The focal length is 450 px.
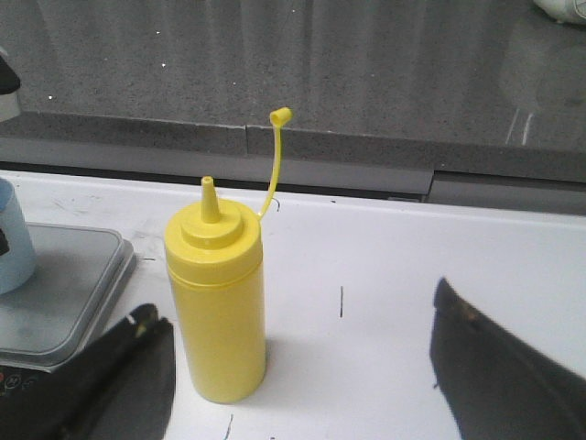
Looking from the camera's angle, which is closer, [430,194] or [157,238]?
[157,238]

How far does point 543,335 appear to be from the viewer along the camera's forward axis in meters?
0.416

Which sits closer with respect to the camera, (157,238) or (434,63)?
(157,238)

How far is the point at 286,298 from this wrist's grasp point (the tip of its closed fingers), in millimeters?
330

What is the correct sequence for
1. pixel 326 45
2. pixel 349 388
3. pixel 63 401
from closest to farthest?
pixel 63 401
pixel 349 388
pixel 326 45

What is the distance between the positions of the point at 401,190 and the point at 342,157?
3.69 inches

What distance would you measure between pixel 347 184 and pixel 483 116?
17.8 cm

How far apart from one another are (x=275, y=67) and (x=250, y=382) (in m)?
0.437

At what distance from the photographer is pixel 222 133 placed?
51.4cm

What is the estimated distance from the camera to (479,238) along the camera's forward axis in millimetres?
513

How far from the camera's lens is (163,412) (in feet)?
0.356

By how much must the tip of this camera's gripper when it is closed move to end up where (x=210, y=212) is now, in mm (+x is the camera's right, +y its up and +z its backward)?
(-50, 30, -149)

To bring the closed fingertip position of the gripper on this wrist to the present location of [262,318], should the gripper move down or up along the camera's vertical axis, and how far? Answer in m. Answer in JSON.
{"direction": "down", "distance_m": 0.047}

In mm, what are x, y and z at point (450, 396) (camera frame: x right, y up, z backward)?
(36, -42, -104)

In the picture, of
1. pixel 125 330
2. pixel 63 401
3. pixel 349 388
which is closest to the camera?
pixel 63 401

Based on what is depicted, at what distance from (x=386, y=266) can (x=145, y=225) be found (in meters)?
0.274

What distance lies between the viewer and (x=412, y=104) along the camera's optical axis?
1.835 feet

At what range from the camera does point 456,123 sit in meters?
0.524

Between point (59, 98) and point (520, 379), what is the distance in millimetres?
593

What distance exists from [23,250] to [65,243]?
0.222ft

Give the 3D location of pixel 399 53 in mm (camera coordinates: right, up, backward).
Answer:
(165, 235, -685)

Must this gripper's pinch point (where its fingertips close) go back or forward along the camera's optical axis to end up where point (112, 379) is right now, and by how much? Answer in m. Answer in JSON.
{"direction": "back", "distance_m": 0.033}

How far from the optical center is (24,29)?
726mm

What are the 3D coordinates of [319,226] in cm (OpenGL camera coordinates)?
(3.3, -2.0, -52.2)

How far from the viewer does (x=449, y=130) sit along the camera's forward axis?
51.2 centimetres

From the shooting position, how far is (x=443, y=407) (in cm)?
36.2

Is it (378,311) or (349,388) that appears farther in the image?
(378,311)
